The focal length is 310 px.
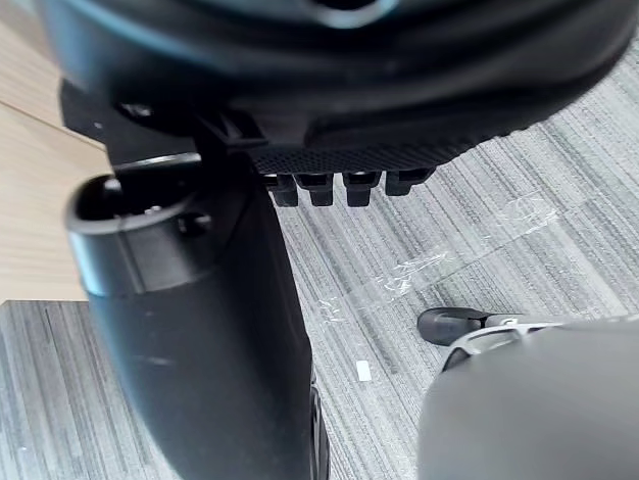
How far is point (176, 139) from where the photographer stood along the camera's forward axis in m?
0.051

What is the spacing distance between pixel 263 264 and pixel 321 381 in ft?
2.157

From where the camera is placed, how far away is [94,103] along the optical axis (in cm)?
4.9

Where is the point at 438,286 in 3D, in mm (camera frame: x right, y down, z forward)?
(235, 92, 603)

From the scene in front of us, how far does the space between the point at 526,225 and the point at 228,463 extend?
65.6 centimetres

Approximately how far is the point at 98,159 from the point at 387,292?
520 millimetres

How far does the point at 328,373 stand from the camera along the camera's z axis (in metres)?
0.648

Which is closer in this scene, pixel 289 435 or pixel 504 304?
pixel 289 435

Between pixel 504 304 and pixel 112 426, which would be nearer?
pixel 504 304

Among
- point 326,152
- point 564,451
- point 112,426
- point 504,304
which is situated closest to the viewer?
point 326,152

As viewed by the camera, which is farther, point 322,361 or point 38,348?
point 38,348

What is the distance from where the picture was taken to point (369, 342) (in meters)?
0.630

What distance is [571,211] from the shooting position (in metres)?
0.553

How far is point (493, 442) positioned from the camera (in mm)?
105

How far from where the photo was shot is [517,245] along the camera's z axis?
572 mm

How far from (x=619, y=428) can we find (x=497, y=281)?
517 millimetres

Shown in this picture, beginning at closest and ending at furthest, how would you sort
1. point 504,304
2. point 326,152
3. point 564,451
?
point 326,152 → point 564,451 → point 504,304

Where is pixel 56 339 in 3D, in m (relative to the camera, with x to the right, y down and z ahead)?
(-0.783, 0.297, 0.918)

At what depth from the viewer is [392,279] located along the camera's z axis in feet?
2.078

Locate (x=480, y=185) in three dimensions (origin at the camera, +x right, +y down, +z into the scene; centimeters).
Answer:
(32.0, -10.8, 60.9)

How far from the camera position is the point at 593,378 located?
0.100m

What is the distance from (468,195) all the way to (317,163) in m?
0.618

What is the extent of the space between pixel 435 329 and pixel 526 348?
17.50 inches
